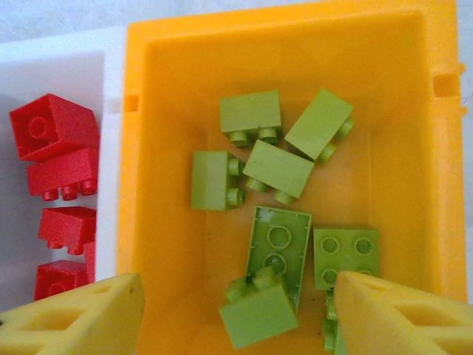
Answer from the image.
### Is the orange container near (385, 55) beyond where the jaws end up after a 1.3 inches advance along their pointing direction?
Yes.

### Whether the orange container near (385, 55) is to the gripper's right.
Yes.

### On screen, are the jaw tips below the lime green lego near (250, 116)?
Yes.

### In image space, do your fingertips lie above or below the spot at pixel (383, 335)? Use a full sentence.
The fingertips appear above the spot at pixel (383, 335) in the frame.

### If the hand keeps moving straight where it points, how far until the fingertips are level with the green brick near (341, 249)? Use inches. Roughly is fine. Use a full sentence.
The green brick near (341, 249) lies ahead of the gripper tips, along the gripper axis, by 2 inches.

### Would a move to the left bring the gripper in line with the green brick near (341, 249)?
No.

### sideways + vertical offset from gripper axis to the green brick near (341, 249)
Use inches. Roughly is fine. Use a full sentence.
Move the gripper 2 inches to the right and 1 inch down.

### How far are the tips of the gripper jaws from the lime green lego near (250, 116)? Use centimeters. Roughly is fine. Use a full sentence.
The gap from the gripper tips to the lime green lego near (250, 116) is around 9 centimeters.

